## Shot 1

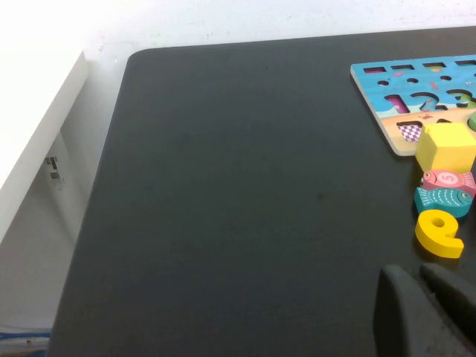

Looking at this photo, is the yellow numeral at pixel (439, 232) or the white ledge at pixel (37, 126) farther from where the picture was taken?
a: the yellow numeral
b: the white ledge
b
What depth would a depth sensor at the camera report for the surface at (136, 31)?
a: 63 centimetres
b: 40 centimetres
a
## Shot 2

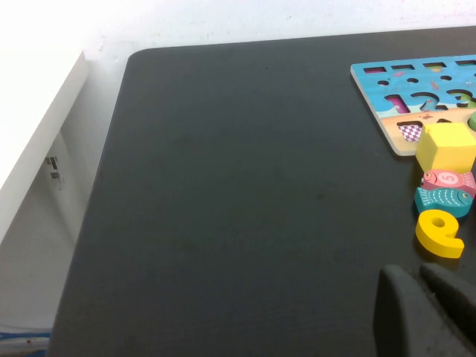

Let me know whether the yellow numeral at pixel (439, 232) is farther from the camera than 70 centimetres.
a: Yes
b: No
b
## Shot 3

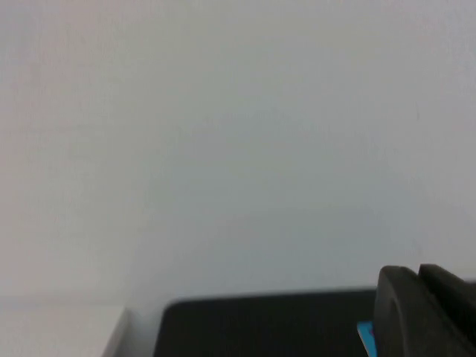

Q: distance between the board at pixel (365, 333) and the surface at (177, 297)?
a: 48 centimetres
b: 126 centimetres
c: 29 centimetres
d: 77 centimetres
c
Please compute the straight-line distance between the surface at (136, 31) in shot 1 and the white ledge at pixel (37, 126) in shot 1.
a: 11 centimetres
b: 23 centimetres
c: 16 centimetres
b
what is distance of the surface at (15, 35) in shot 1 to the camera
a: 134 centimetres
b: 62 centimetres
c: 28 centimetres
b
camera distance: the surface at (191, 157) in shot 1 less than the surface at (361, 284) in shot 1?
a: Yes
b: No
b
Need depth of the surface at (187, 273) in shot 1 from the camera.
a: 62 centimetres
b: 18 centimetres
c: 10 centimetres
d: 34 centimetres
d
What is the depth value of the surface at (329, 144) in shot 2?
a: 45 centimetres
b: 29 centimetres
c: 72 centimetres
a
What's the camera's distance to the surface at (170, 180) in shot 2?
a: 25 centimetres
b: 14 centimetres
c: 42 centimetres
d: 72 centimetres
c
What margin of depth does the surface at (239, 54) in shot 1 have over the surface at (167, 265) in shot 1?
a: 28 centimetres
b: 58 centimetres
a
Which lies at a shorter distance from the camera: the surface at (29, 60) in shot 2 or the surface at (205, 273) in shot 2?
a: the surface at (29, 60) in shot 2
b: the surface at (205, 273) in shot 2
b
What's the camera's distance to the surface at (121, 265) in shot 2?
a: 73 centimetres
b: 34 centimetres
b
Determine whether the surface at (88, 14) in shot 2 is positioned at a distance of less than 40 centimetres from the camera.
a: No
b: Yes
a
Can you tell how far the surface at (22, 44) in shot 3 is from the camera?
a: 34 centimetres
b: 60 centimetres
b
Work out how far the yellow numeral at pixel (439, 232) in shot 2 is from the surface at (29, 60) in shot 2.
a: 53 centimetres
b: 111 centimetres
a
